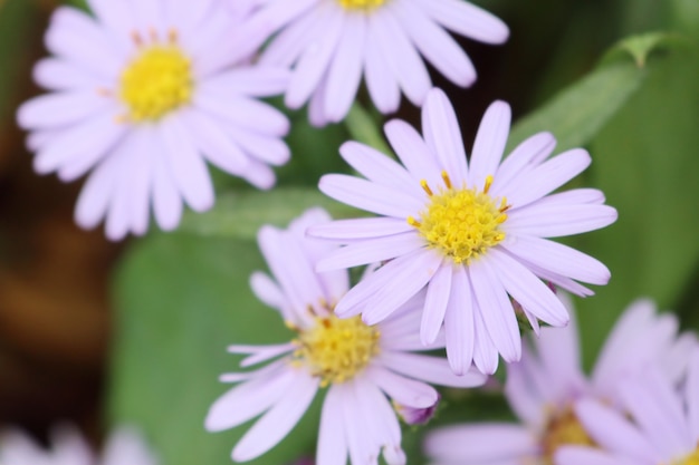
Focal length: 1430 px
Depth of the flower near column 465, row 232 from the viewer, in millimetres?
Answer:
130 mm.
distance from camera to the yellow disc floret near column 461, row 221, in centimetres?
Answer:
13.1 cm.
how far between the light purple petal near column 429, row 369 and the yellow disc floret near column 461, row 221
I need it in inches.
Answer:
0.6 in.
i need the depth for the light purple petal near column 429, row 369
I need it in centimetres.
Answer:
13.5 cm.
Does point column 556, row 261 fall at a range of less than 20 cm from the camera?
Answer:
Yes.
